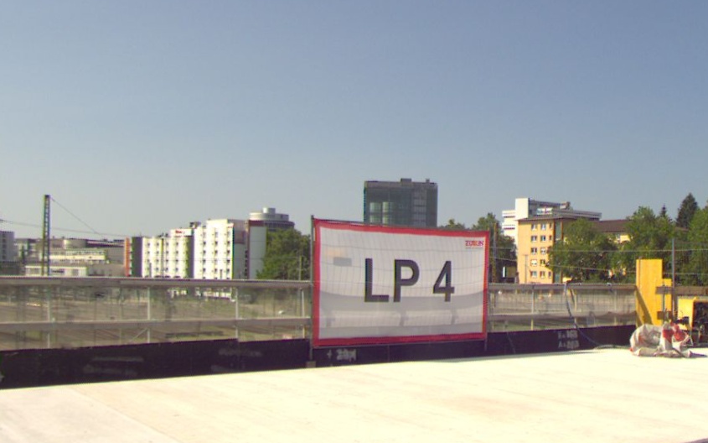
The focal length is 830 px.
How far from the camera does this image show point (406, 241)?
12.7 meters

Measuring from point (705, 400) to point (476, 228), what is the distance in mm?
5573

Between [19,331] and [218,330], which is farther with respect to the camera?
[218,330]

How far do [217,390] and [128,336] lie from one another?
2149 mm

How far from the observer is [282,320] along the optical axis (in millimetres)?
11567

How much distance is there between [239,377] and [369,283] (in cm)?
313

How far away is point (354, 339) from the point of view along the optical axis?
1218 cm

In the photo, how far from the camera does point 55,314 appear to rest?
9.90 meters

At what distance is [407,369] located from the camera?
34.8 feet

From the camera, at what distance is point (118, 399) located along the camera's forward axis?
8166 millimetres

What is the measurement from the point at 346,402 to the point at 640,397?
3268 mm

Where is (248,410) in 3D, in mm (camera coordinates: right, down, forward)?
(-951, 1668, 7627)

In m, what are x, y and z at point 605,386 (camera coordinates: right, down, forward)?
(3.01, 1.89, 9.61)

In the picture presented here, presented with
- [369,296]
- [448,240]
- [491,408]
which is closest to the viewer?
[491,408]

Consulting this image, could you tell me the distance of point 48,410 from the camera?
760cm

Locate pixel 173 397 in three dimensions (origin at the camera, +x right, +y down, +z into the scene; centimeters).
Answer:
(-177, 168, 835)

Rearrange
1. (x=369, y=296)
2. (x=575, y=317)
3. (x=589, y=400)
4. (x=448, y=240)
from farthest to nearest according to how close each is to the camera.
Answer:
(x=575, y=317)
(x=448, y=240)
(x=369, y=296)
(x=589, y=400)

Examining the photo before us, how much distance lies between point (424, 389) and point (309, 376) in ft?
5.14

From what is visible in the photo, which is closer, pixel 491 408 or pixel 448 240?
pixel 491 408

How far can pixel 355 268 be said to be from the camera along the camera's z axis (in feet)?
39.9

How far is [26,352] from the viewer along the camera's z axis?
966cm

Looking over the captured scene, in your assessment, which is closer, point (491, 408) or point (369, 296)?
point (491, 408)

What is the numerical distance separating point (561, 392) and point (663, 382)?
1778 mm
